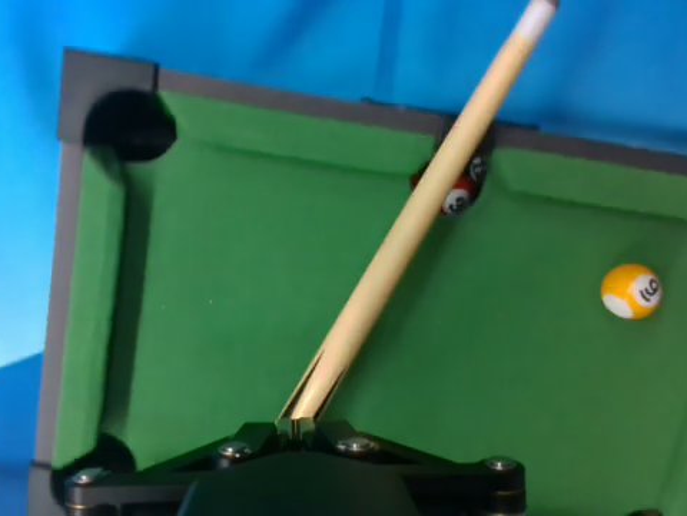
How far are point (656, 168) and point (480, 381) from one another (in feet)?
0.423

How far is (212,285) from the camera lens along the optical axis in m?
0.311

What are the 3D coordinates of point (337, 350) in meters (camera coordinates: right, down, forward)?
(-0.003, 0.041, 0.289)

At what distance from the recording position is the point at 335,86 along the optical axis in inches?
13.51

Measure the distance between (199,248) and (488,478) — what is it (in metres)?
0.211

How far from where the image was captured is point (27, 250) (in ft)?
1.156

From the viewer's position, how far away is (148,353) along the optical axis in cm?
31.7

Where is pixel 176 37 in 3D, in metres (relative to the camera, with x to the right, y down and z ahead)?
(-0.086, -0.114, 0.331)

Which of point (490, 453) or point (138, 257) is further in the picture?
point (490, 453)

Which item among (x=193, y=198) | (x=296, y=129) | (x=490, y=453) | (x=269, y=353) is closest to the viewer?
(x=296, y=129)

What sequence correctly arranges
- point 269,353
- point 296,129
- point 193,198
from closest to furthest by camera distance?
point 296,129, point 193,198, point 269,353

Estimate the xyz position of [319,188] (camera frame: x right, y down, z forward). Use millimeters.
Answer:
(-11, -33, 304)

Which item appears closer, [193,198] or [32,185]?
[193,198]

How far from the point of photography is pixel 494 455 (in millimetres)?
343

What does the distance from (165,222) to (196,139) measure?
0.047 meters

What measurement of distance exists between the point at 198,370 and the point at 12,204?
14.0 cm

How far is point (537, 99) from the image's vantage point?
353mm

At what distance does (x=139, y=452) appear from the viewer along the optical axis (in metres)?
0.330

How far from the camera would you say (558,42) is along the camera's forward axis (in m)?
0.347

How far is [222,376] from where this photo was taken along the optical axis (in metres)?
0.323

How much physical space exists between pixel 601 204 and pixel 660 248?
4.8 centimetres

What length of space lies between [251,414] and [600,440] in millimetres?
181

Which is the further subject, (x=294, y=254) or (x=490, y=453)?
(x=490, y=453)
